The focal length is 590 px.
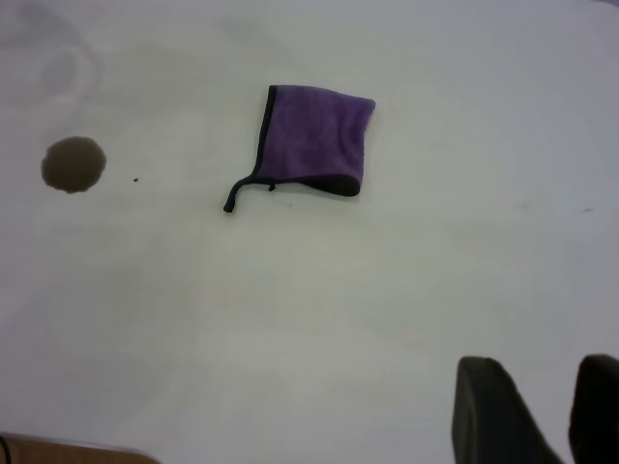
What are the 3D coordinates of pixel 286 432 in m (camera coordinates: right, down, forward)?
(-0.013, 0.151, 0.457)

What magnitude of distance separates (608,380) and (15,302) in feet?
1.62

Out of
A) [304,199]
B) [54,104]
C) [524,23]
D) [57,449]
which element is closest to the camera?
[57,449]

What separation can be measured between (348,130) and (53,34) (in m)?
0.35

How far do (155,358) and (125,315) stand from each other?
0.05m

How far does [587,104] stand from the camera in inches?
24.53

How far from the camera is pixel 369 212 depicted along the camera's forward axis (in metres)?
0.56

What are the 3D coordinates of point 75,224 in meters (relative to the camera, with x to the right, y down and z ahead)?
(-0.208, -0.011, 0.540)

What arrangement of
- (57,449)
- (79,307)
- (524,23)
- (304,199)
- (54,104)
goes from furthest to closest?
(524,23), (54,104), (304,199), (79,307), (57,449)

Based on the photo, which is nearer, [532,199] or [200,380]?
[200,380]

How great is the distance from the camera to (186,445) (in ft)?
1.48

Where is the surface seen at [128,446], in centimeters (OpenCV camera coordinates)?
(-13.3, 15.9, 45.0)

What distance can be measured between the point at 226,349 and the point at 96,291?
0.13 metres

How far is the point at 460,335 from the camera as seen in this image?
499 millimetres

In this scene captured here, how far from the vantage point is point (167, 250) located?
530 millimetres

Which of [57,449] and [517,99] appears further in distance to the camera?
[517,99]

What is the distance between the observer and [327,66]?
25.30 inches

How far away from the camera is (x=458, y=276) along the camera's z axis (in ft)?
1.72

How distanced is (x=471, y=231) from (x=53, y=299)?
0.38m

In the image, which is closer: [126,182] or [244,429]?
[244,429]

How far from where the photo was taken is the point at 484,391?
10.6 centimetres

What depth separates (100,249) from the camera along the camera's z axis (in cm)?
52.9

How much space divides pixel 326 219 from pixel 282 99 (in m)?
0.14
